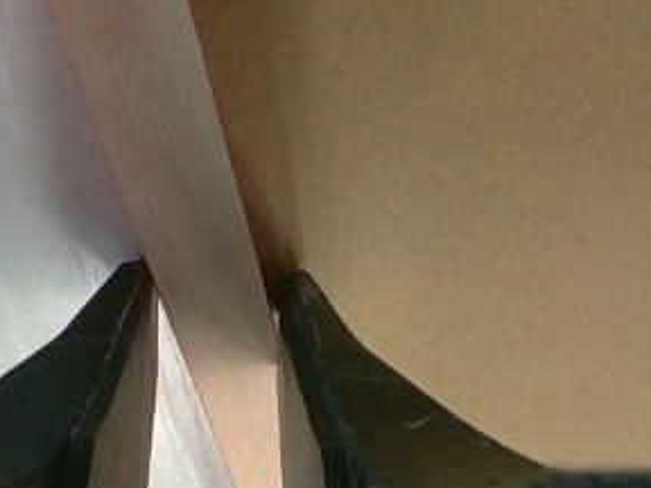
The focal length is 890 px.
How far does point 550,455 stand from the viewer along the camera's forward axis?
225 mm

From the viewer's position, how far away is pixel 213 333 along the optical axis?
14.1 centimetres

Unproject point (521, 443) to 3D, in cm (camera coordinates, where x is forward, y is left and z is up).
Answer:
(21.7, -4.5, -4.6)

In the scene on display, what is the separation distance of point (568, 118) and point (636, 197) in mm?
28

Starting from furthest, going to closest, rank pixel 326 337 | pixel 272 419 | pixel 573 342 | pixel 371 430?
pixel 573 342 > pixel 272 419 > pixel 326 337 > pixel 371 430

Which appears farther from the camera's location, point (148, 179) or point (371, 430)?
point (148, 179)

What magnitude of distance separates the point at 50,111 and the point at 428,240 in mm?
69

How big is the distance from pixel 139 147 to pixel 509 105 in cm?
6.1

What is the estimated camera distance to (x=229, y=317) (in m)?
0.139

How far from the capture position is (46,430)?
0.261ft

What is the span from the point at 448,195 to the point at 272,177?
0.032m

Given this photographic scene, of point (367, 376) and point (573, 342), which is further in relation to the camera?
point (573, 342)

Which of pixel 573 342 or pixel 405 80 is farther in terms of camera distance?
pixel 573 342

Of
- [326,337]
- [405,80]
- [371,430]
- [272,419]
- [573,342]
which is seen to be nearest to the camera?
[371,430]

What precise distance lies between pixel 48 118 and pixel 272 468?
8.4 centimetres

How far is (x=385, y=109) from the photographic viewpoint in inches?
5.27

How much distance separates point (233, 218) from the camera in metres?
0.125

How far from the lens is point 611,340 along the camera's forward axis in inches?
7.75

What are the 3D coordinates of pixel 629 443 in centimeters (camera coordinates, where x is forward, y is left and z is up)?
(23.3, -7.4, -4.9)

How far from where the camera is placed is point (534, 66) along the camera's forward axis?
13.8cm

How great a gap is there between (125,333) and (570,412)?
13.3cm

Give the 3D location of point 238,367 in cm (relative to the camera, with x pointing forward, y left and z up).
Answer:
(14.8, 1.5, -2.0)

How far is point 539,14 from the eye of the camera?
13.1 centimetres
